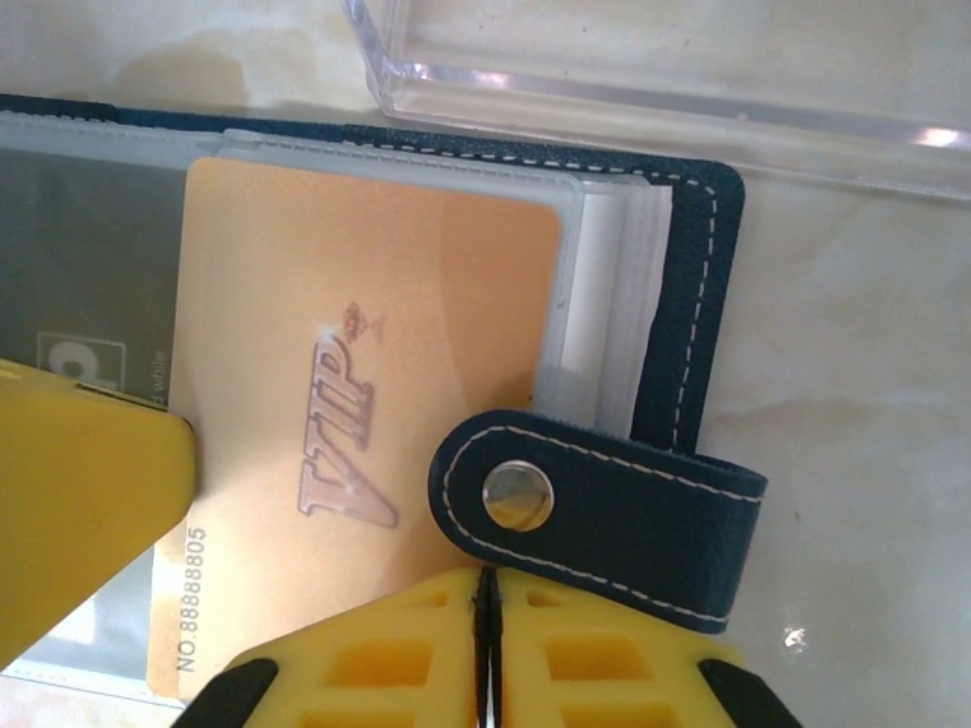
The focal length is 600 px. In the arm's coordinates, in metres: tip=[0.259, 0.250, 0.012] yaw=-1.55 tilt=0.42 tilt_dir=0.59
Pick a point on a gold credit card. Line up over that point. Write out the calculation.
Gold credit card: at (366, 349)
Spot straight below the gripper: (496, 583)
Offset right in the picture: about -0.016 m
Offset up in the picture: about 0.039 m
Picture right, in the arm's axes = (cos(yaw), sin(yaw)) = (cos(-1.55), sin(-1.55)) = (0.021, -1.000)
Picture up, in the arm's axes = (-sin(yaw), cos(yaw)) = (1.000, 0.021)
Move = offset right * picture right + offset up * picture up = -0.016 * (0.021, -1.000) + 0.039 * (1.000, 0.021) = (0.039, 0.017) m
Target = tip + move = (0.259, 0.250) + (0.039, 0.017) = (0.298, 0.267) m
Length of the move = sqrt(0.039^2 + 0.017^2) = 0.043 m
Lined up already (within 0.02 m)? 0.043 >= 0.02, so no
